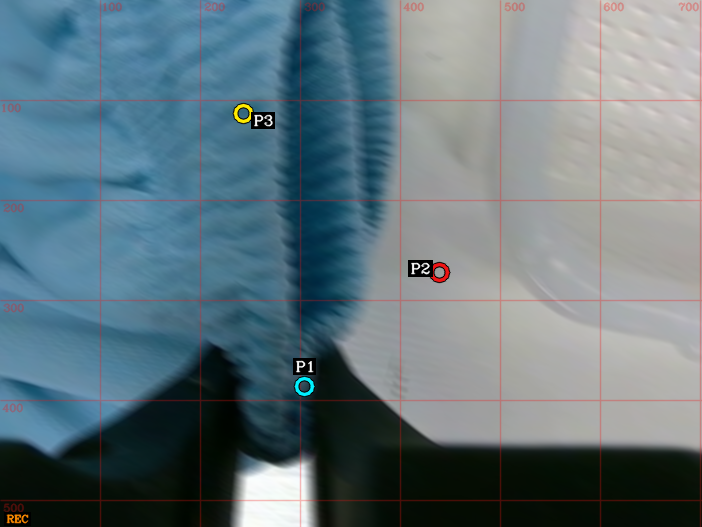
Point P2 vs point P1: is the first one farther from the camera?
Yes.
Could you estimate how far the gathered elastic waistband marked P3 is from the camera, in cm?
11.2
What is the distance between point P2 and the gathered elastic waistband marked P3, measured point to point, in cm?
15.7
